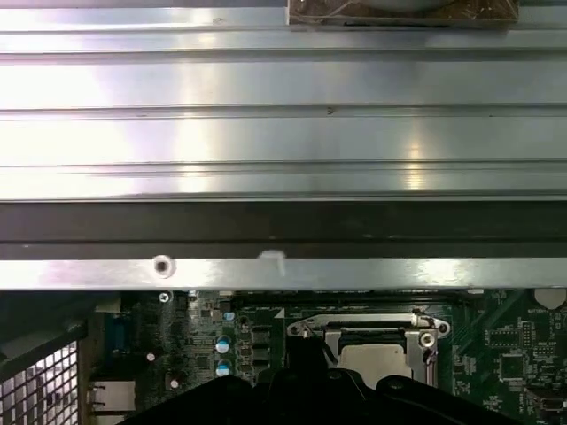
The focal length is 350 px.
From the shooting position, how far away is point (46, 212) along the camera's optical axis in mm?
72

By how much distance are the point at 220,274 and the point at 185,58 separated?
0.221 metres

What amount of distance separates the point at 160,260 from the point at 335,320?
0.552 ft

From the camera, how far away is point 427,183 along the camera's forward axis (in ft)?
0.848

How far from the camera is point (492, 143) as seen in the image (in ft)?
0.849

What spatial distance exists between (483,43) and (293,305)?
0.228 meters

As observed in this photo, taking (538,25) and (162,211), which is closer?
(162,211)

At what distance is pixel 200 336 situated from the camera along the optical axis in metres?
0.221

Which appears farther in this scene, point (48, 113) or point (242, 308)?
point (48, 113)

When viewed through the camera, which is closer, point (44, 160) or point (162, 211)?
point (162, 211)

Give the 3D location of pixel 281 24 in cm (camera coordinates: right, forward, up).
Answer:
(0.0, 24.8, 13.7)

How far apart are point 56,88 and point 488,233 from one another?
283 mm

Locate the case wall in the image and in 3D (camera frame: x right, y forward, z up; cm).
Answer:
(267,273), at (-0.3, 7.3, -1.2)

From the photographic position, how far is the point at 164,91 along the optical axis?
0.249 meters

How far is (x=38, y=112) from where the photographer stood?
24.8cm

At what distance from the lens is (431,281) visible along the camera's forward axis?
2.89 inches

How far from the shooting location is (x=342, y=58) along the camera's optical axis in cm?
25.0

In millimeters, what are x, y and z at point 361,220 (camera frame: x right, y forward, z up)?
(16, 72, -1)
